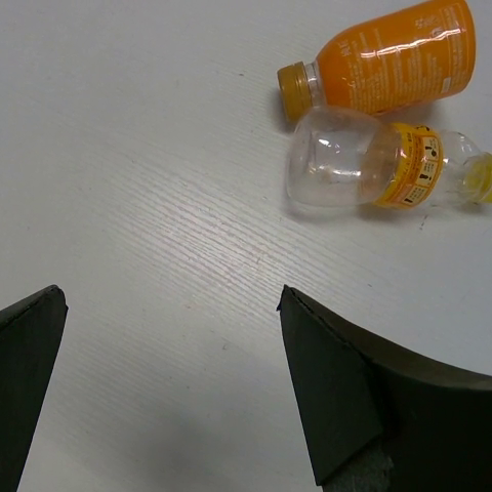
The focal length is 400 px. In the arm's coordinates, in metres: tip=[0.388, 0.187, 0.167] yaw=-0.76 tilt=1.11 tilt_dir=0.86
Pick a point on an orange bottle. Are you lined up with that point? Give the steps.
Orange bottle: pixel (408, 56)
Where the gripper would land if lowered straight down: (199, 319)
Error right in the image ≈ 0.134 m
Error up in the image ≈ 0.156 m
Image right, in the arm's axes = (cos(yaw), sin(yaw)) = (cos(-0.76), sin(-0.76)) = (0.725, -0.689)
Image up, in the arm's axes = (-sin(yaw), cos(yaw)) = (0.689, 0.725)
Move = error right * image right + error up * image up = 0.134 * (0.725, -0.689) + 0.156 * (0.689, 0.725) = (0.205, 0.021) m
New position = tip + move = (0.388, 0.187) + (0.205, 0.021) = (0.593, 0.208) m
Length of the move = sqrt(0.205^2 + 0.021^2) = 0.206 m
Lined up (within 0.02 m)? 0.206 >= 0.02, so no
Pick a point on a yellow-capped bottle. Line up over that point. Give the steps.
Yellow-capped bottle: pixel (349, 159)
Where the gripper would land if lowered straight down: (199, 319)
Error right in the image ≈ 0.097 m
Error up in the image ≈ 0.096 m
Image right, in the arm's axes = (cos(yaw), sin(yaw)) = (cos(-0.76), sin(-0.76)) = (0.725, -0.689)
Image up, in the arm's axes = (-sin(yaw), cos(yaw)) = (0.689, 0.725)
Move = error right * image right + error up * image up = 0.097 * (0.725, -0.689) + 0.096 * (0.689, 0.725) = (0.136, 0.003) m
New position = tip + move = (0.388, 0.187) + (0.136, 0.003) = (0.524, 0.190) m
Length of the move = sqrt(0.136^2 + 0.003^2) = 0.136 m
Lined up before the move (within 0.02 m)? 0.136 >= 0.02, so no
